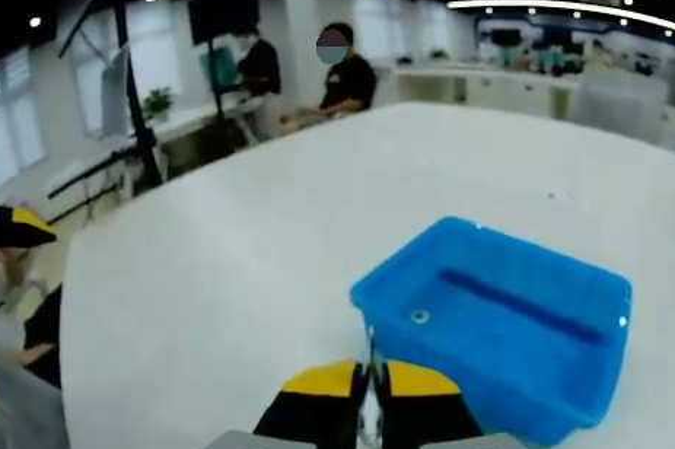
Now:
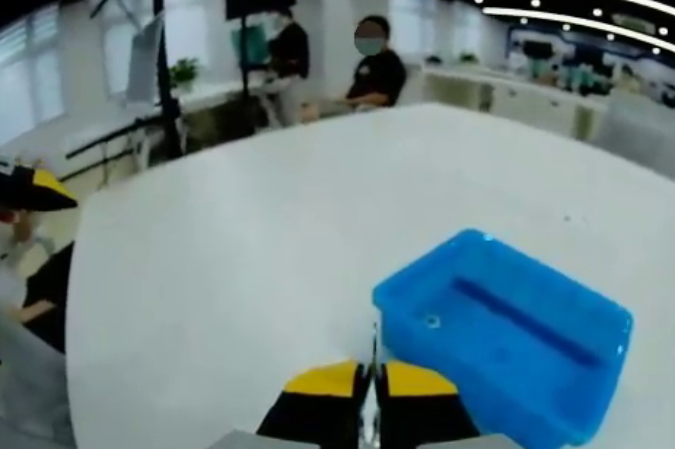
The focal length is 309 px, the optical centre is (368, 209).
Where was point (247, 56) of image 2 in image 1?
[217, 78]
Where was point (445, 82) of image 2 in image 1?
[419, 81]
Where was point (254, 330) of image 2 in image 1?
[240, 346]
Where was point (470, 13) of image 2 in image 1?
[435, 10]
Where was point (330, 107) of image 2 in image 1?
[307, 118]
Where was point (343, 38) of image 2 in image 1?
[310, 50]
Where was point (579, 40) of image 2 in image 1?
[546, 21]
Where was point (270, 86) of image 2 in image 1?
[244, 106]
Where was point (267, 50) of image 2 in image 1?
[237, 70]
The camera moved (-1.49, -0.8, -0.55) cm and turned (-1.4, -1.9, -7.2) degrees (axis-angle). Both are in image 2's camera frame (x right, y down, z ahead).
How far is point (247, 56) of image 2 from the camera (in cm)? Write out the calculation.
Match in image 1: (217, 78)
Lens distortion: too large to triangulate
Depth by eye ≈ 148.6 cm
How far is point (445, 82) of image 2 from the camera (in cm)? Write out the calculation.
Match in image 1: (419, 81)
Lens distortion: too large to triangulate
Depth by eye ≈ 308.7 cm
